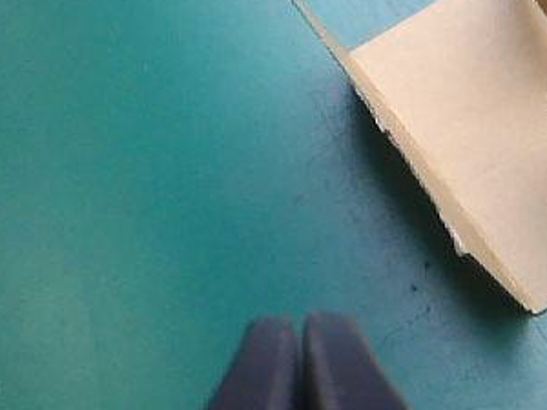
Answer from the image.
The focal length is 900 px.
In this picture, how far from the camera is point (x=126, y=148)?
Answer:
528 millimeters
Can you tell how far point (x=516, y=15) is from the camera?
Answer:
484 millimeters
how far is it point (x=372, y=310) to point (x=268, y=77)
Answer:
158 millimeters
